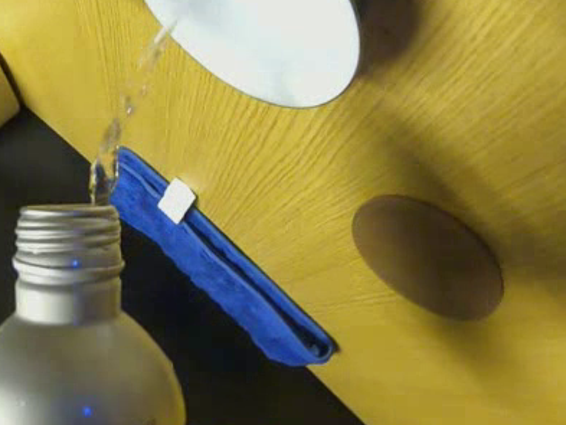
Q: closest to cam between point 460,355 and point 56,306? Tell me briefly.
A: point 56,306
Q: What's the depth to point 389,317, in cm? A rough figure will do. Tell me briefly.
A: Maybe 32 cm.
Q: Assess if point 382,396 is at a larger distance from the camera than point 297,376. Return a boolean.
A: false
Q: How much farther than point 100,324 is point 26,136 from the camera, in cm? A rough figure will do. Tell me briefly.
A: Depth difference is 57 cm.
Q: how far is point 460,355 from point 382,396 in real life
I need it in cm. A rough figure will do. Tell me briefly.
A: Estimated: 19 cm.
